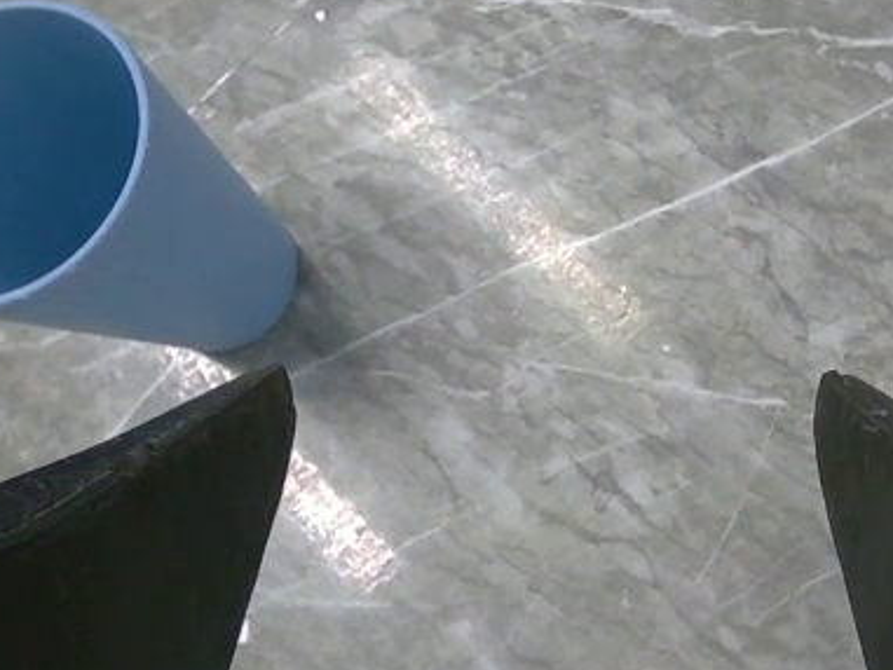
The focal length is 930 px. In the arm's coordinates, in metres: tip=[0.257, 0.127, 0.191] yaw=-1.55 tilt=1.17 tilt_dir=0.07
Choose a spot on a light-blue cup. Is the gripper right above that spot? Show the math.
Light-blue cup: pixel (29, 181)
Where the gripper would land: (631, 481)
Offset right in the picture: about -0.186 m
Offset up in the picture: about 0.090 m
Picture right, in the arm's axes = (cos(yaw), sin(yaw)) = (cos(-1.55), sin(-1.55)) = (0.021, -1.000)
Picture up, in the arm's axes = (-sin(yaw), cos(yaw)) = (1.000, 0.021)
Move = offset right * picture right + offset up * picture up = -0.186 * (0.021, -1.000) + 0.090 * (1.000, 0.021) = (0.086, 0.188) m
New position = tip + move = (0.257, 0.127) + (0.086, 0.188) = (0.343, 0.315) m
Distance to move = sqrt(0.086^2 + 0.188^2) = 0.207 m
Lined up (within 0.02 m)? 0.207 >= 0.02, so no
